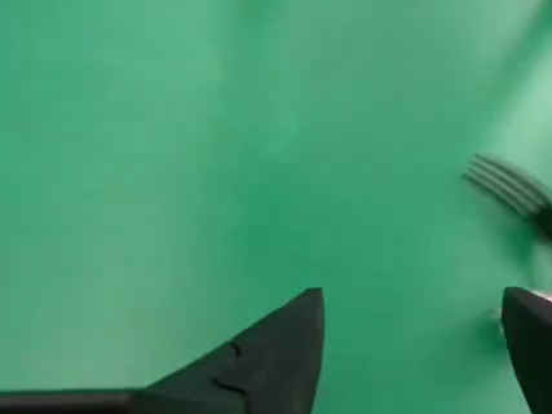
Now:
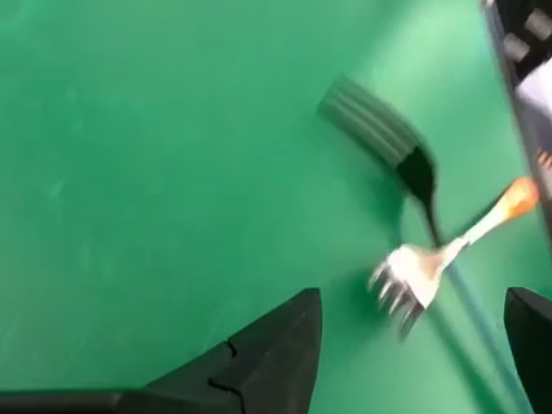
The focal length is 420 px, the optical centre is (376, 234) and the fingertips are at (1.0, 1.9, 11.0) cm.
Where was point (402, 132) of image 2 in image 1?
[531, 190]
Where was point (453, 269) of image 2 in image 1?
out of view
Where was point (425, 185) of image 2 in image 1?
out of view
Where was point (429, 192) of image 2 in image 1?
out of view
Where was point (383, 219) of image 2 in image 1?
[516, 262]
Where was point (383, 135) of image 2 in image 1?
[514, 193]
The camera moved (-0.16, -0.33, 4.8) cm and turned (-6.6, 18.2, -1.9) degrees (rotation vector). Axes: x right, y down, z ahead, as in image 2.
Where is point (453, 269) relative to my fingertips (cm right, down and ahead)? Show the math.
Match in image 1: out of view, so can't triangulate
Depth by eye: about 20.1 cm
Right of the camera = (x - centre x) * depth / focal length = (453 - 376) * 20.1 / 420 = 3.7 cm
Down from the camera = (y - centre y) * depth / focal length = (269 - 234) * 20.1 / 420 = 1.7 cm
From the fingertips = (right, down, depth) - fingertips = (3.7, 1.7, 20.1) - (1.0, 1.9, 11.0) = (2.7, -0.2, 9.1) cm
If I closed now, would that point be between the fingertips? no
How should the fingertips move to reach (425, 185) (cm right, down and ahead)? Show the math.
Match in image 1: out of view, so can't triangulate
Depth by eye: about 19.5 cm
Right of the camera = (x - centre x) * depth / focal length = (425 - 376) * 19.5 / 420 = 2.3 cm
Down from the camera = (y - centre y) * depth / focal length = (185 - 234) * 19.5 / 420 = -2.3 cm
From the fingertips = (right, down, depth) - fingertips = (2.3, -2.3, 19.5) - (1.0, 1.9, 11.0) = (1.3, -4.2, 8.5) cm
If I closed now, would that point be between the fingertips? no
